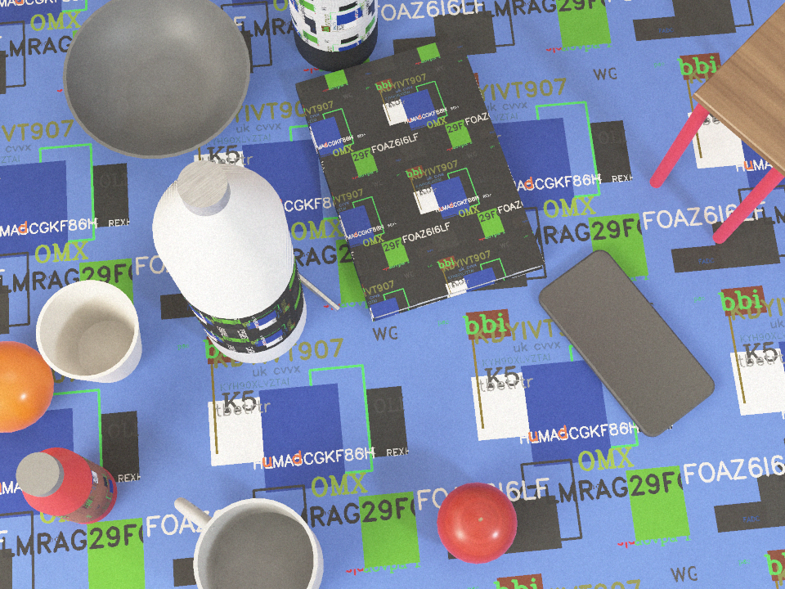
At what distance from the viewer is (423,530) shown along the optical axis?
95.3cm

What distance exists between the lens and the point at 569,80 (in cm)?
105.9

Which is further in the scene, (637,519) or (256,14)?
(256,14)

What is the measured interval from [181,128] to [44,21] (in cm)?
16.7

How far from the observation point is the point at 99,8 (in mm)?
1023

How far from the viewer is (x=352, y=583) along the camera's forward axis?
941 mm

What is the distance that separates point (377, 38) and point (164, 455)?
0.42m

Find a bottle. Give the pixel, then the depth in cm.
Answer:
[232,259], 74.6 cm

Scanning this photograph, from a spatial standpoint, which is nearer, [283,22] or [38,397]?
[38,397]

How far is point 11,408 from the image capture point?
91.5cm

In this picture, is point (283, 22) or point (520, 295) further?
point (283, 22)

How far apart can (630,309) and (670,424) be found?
10.2 cm

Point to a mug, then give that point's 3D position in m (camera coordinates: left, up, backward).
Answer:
(254, 547), at (0.111, -0.204, -0.943)

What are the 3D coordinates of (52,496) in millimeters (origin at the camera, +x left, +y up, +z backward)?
(242, -144, -834)

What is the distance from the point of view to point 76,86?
3.334 ft

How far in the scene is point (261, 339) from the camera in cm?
91.2

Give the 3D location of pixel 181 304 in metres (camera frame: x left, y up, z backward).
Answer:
(0.180, -0.009, -1.000)

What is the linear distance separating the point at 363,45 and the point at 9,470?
0.47 metres

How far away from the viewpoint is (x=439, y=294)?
99.0 centimetres
